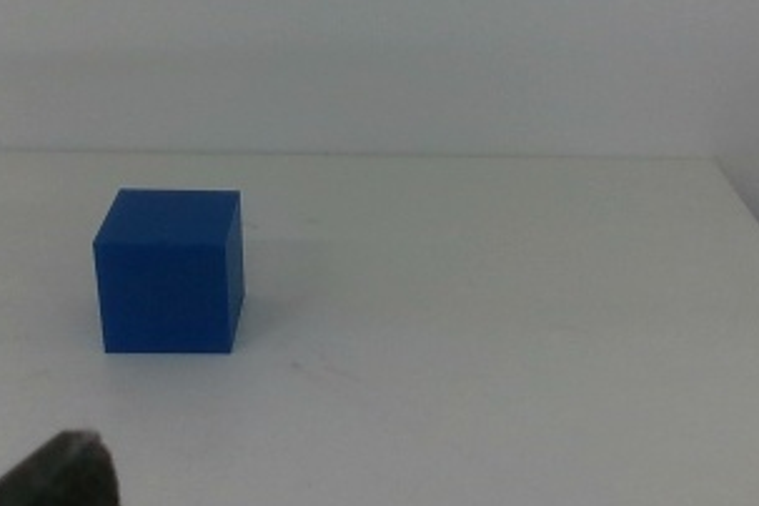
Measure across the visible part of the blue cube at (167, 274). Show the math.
Physical span ≈ 6.7 cm
Edge pixels: (167, 191), (167, 351)
Span in the image = 351 - 191 = 160 px
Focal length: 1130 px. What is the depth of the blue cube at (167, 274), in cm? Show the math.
Distance = focal length · physical span / span in the image = 1130 · 6.7 / 160 = 47.3 cm
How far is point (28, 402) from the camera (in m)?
0.436
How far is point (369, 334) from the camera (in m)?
0.487
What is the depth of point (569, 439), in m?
0.422
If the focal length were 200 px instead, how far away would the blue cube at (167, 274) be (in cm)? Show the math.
Distance = focal length · physical span / span in the image = 200 · 6.7 / 160 = 8.4 cm
